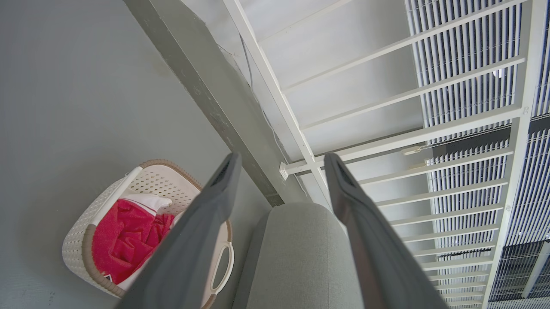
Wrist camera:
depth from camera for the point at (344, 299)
0.518 meters
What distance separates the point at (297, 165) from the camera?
1.019 meters
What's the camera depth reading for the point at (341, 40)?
0.869 meters
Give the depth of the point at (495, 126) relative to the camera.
0.786 meters
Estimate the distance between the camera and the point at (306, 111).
1.075 meters
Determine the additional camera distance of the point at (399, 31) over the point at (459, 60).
0.157 meters
